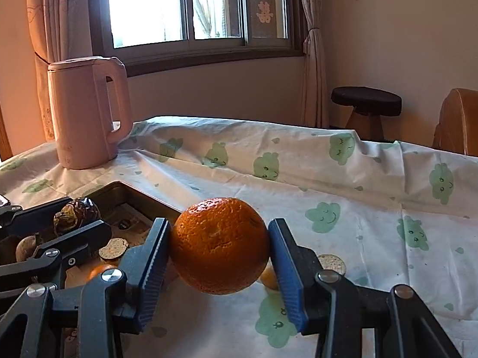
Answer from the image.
Using a camera frame where z increases straight out from the lens, is the z value of the pink kettle at [84, 118] smaller than that of the orange at [218, 241]?
(A) no (B) yes
Answer:
A
A guess about which side of the pink kettle at [84, 118] the orange at [218, 241] is on turned out correct. Which side was guessed, right or left?
(A) right (B) left
Answer:
A
From the camera's view, to catch the orange at [218, 241] before it topples sideways into the pink kettle at [84, 118], put the support on its right or left side?
(A) left (B) right
Answer:
A
In the OpenGL convention, where the camera looks down the negative z axis, which object has the more negative z value, the pink kettle at [84, 118] or the orange at [218, 241]?
(A) the pink kettle (B) the orange
Answer:
A
